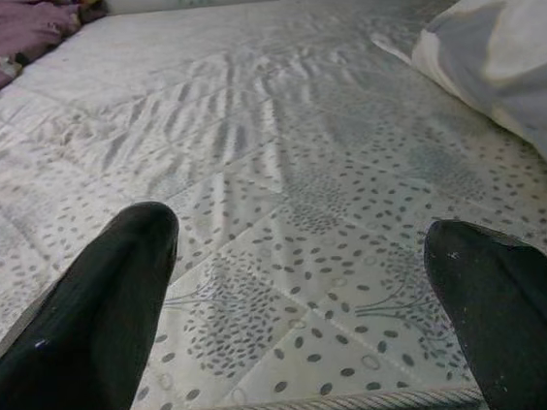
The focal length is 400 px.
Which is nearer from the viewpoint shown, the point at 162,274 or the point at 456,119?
the point at 162,274

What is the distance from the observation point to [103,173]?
46.8 cm

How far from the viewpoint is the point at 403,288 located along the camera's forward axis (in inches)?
11.43

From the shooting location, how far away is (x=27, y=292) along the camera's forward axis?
322 mm

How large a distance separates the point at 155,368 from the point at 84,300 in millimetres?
219

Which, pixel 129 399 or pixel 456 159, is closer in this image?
pixel 129 399

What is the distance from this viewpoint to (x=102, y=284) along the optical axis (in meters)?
0.066

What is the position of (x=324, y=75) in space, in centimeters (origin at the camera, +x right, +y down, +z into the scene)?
(8.9, -22.7, 68.9)

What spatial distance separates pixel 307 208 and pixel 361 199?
0.054 m

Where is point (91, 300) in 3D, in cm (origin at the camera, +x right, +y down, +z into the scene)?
(-2.9, 1.5, 6.2)

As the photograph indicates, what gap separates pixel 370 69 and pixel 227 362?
59.4 cm

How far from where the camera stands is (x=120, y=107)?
2.104 ft

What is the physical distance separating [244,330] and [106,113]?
48.3 centimetres

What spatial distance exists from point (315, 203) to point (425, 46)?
1.400 feet

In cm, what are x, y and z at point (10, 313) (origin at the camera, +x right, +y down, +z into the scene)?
(-20.2, 8.3, 30.5)

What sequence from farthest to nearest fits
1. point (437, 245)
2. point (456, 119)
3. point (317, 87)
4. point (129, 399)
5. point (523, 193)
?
point (317, 87), point (456, 119), point (523, 193), point (437, 245), point (129, 399)

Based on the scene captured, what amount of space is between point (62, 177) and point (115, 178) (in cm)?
6.9

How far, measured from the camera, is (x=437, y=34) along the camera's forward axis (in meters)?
0.606

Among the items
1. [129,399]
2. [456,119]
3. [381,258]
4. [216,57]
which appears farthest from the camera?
[216,57]

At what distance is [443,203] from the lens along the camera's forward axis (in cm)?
37.2

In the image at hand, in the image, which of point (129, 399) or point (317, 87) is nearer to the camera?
point (129, 399)

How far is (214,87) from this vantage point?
2.227ft

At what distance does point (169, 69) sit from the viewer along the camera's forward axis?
78.0cm
